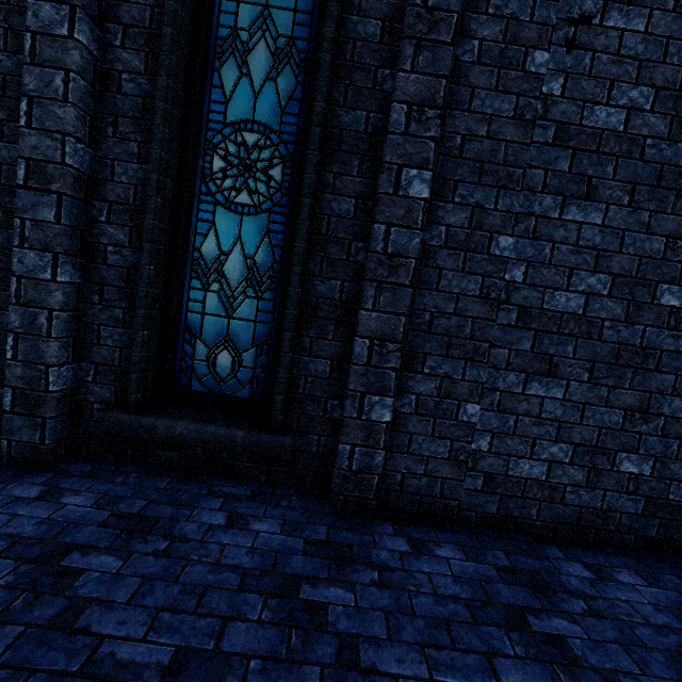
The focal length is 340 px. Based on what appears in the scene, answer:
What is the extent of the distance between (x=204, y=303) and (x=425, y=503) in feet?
9.50

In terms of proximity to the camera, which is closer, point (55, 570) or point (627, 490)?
point (55, 570)

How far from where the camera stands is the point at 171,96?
117 inches

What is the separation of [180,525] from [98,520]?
583mm

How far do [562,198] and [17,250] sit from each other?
465 cm

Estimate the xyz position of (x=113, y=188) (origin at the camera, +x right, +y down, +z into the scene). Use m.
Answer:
(-2.07, -1.39, 3.10)

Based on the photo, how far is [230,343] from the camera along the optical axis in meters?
3.48

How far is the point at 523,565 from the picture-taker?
2.76 meters

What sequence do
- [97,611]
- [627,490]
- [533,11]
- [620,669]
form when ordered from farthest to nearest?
[627,490] → [533,11] → [620,669] → [97,611]

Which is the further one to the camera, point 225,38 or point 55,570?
point 225,38

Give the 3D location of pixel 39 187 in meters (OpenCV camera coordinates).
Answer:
(-2.50, -1.28, 2.84)

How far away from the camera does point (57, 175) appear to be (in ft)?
9.28

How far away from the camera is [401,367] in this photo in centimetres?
306

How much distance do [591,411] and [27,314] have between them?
5.07 m

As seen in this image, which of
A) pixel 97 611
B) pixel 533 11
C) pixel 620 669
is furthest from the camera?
pixel 533 11

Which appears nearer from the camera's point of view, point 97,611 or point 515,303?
point 97,611

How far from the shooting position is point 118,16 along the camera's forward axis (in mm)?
2961

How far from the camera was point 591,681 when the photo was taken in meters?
1.89

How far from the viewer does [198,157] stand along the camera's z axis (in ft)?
10.8

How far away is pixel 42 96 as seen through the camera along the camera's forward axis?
277 centimetres

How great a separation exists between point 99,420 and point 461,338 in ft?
11.6

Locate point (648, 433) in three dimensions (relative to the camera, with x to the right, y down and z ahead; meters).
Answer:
(2.82, 0.84, 3.12)

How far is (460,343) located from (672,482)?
7.87ft
